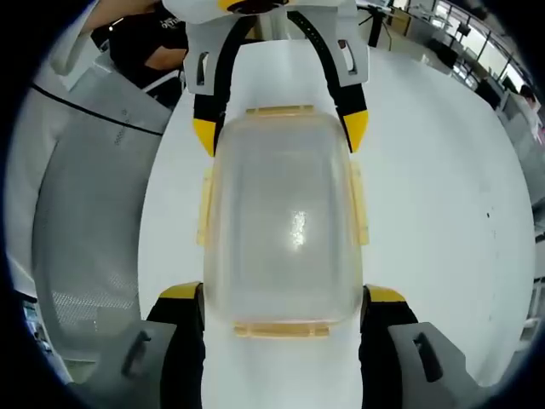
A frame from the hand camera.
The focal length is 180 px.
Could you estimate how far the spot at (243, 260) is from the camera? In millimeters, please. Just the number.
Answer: 151
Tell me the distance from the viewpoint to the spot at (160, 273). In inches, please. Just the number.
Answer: 7.2
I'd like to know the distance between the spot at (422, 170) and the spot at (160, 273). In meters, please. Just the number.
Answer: 0.377
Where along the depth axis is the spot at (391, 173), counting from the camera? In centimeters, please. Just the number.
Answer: 19.2
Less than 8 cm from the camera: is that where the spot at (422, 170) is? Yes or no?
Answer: No.
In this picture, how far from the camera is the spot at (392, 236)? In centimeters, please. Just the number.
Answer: 17.1
